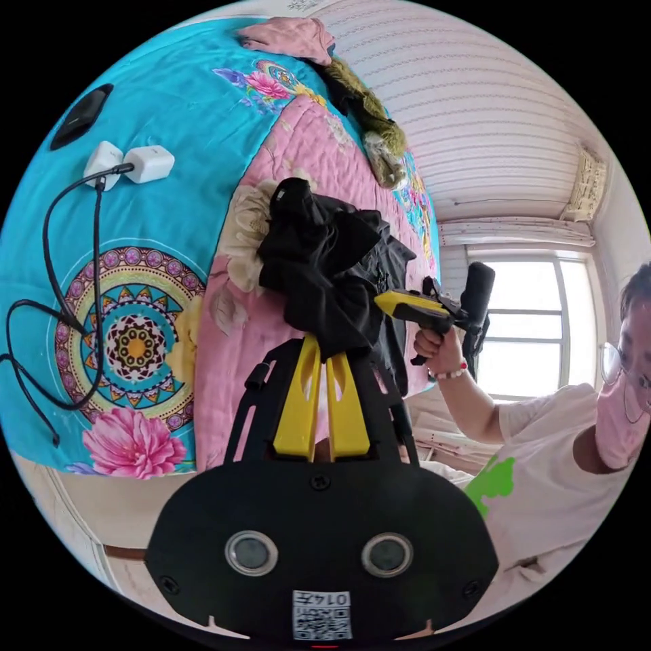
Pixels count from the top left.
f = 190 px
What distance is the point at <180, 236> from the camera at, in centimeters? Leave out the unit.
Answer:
13.8
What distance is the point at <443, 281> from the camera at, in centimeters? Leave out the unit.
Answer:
187.4
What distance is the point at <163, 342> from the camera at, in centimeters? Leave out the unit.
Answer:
13.5
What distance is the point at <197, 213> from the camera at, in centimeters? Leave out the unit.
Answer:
15.0
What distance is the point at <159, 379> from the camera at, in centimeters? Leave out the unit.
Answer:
13.0
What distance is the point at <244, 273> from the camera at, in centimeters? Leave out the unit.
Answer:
18.7
